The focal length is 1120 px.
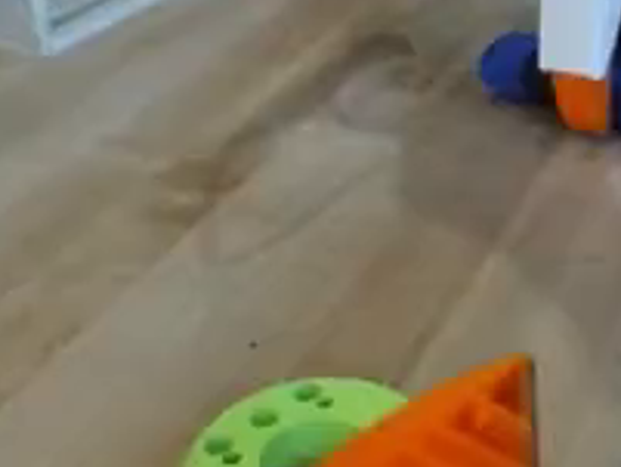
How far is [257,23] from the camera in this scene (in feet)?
2.514

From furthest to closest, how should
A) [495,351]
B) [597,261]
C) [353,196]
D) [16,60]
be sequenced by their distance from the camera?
[16,60] → [353,196] → [597,261] → [495,351]

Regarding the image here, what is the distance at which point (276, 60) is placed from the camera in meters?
0.712

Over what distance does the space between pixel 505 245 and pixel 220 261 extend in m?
0.129

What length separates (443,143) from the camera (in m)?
0.611

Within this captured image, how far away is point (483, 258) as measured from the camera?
514 mm

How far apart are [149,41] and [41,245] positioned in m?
0.236

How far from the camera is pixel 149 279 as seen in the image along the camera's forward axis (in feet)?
1.704

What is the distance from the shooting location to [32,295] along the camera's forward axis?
0.515m

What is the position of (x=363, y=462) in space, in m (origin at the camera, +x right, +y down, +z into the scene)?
(0.007, 0.033, 0.161)

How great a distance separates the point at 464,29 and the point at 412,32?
0.035 meters

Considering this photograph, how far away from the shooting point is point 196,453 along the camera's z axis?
389 millimetres

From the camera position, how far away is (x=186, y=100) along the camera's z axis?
0.671m

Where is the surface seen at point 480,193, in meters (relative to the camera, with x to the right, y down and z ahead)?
(0.085, -0.021, 0.564)

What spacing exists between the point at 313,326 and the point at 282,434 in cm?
9.2

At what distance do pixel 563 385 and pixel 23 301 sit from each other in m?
0.234

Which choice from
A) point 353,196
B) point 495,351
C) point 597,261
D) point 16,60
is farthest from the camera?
point 16,60

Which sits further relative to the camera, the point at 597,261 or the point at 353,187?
the point at 353,187

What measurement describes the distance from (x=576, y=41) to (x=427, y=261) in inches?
5.76

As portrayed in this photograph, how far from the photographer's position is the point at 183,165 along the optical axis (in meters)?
0.607

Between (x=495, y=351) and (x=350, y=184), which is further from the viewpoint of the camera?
(x=350, y=184)

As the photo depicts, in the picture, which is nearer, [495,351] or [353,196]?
[495,351]

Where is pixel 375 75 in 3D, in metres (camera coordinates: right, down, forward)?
(0.040, -0.094, 0.688)
